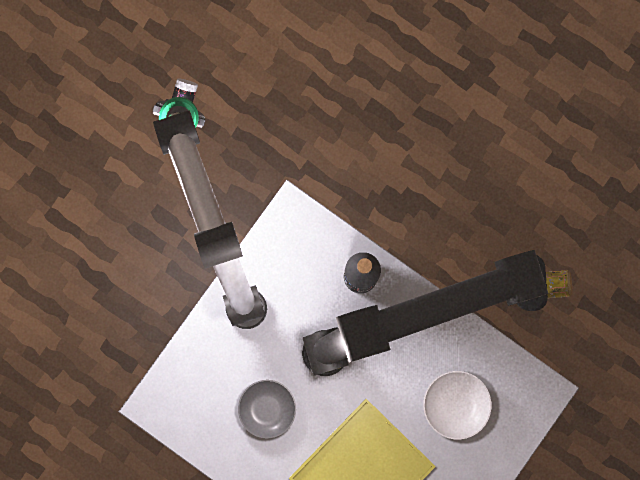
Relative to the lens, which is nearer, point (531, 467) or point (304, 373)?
point (304, 373)

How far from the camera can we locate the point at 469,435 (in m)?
3.349

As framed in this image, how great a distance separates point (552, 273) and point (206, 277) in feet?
4.728

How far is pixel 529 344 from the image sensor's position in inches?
167.35

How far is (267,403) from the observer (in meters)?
3.385

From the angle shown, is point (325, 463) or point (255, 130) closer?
point (325, 463)

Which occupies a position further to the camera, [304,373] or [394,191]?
[394,191]

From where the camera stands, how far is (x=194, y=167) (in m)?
2.939

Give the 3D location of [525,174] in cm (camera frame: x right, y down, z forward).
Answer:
(57.8, -18.4, 429.7)

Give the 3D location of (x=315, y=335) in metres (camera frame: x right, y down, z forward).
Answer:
(-0.009, 0.200, 3.203)

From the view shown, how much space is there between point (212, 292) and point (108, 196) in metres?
0.974

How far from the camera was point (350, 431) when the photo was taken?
11.092 feet

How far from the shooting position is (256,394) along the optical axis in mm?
3386

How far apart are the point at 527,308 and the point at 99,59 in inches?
72.82

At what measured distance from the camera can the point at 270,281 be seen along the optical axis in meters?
3.416

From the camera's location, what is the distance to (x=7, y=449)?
13.841 feet

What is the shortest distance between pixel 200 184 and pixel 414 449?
33.52 inches
